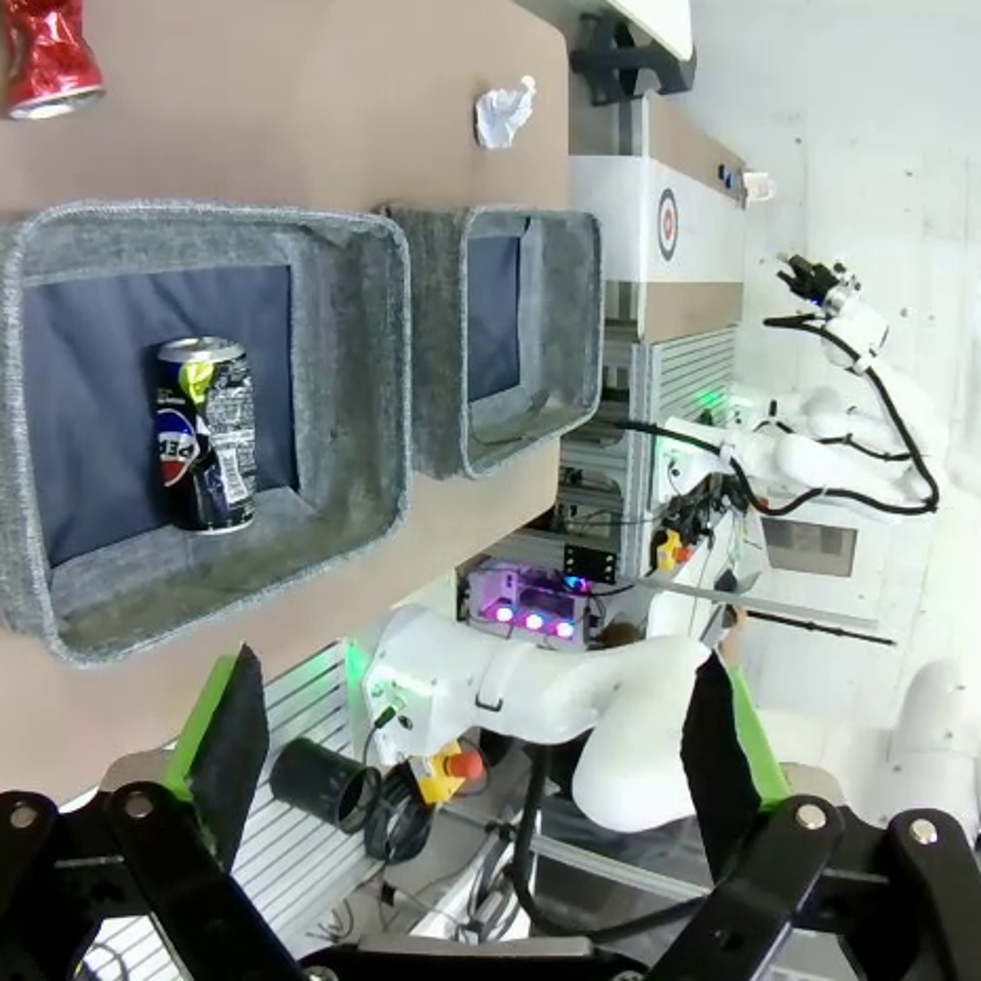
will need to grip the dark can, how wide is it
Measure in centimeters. I'd estimate 5.9 centimeters.
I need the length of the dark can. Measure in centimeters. It measures roughly 11.5 centimeters.
